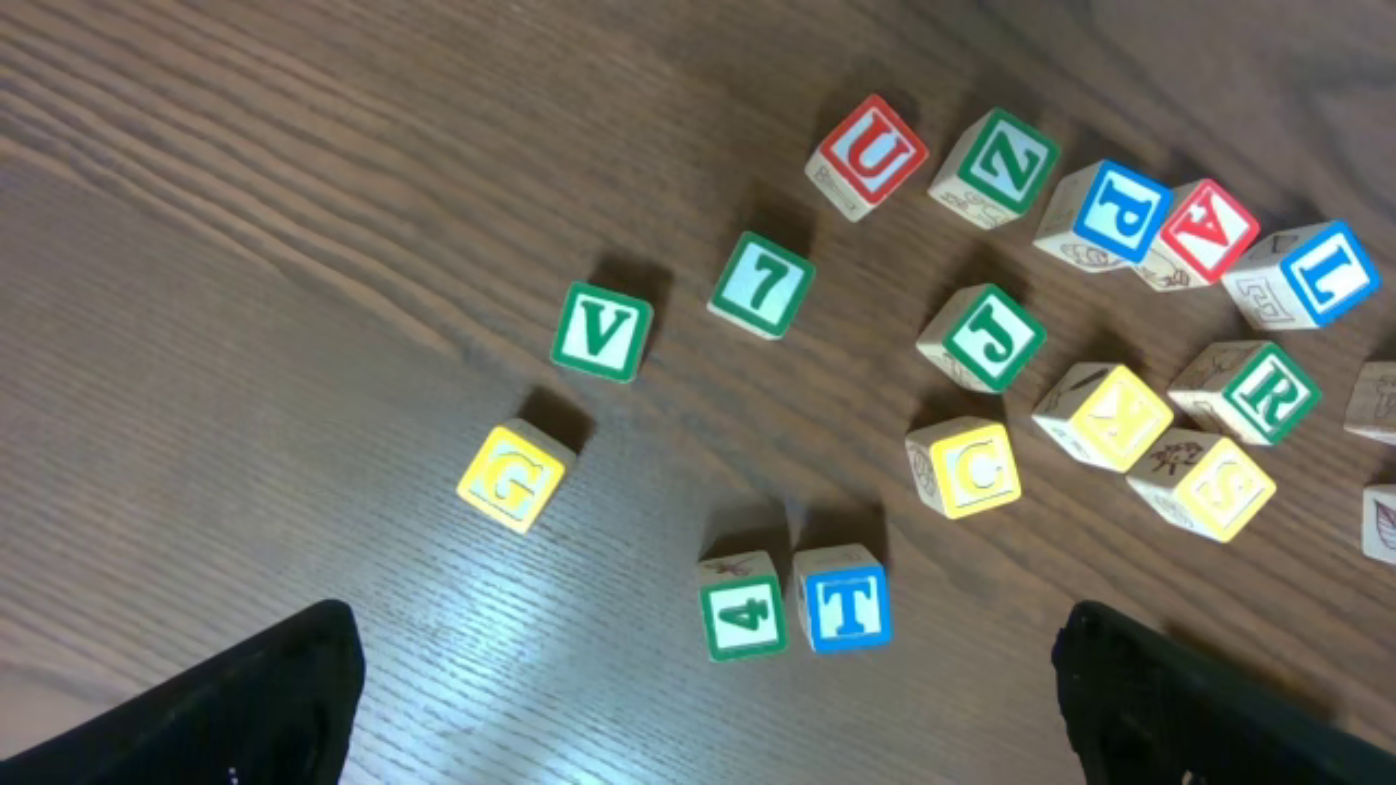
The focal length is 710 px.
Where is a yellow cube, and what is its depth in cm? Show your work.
Position in the image: (520, 465)
Edges: (480, 452), (551, 496)
Size in the image = sqrt((551 - 480)^2 + (496 - 452)^2) = 84 px
True size: about 3.0 cm
Depth = focal length * true size / size in the image = 710 * 3.0 / 84 = 25.4 cm
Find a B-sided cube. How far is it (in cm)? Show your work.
Position in the image: (864, 160)
Edges: (827, 194), (903, 122)
Size in the image = sqrt((903 - 827)^2 + (194 - 122)^2) = 105 px
True size: about 3.7 cm
Depth = focal length * true size / size in the image = 710 * 3.7 / 105 = 25.0 cm
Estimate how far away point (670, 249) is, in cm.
28.4
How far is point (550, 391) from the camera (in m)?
0.286
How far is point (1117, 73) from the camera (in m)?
0.285
